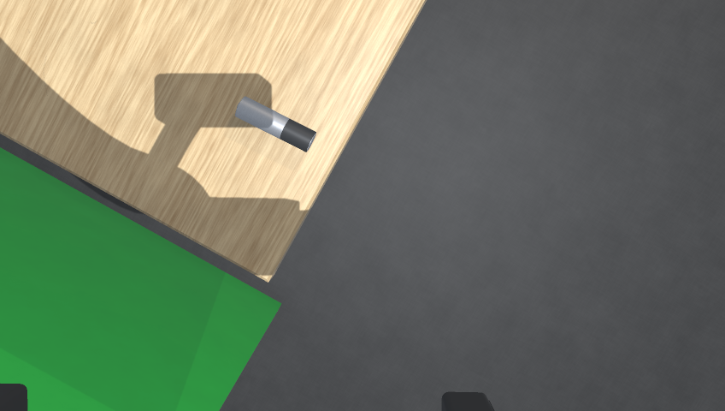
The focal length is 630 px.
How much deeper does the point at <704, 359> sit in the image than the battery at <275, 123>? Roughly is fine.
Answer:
29 in
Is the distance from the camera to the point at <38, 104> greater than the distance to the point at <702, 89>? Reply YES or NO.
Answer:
NO
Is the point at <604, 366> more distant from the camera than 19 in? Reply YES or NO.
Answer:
YES
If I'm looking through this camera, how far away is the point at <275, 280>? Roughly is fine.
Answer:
44 in
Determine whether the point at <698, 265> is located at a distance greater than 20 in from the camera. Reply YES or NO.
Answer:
YES
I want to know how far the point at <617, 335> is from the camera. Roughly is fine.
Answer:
44 in
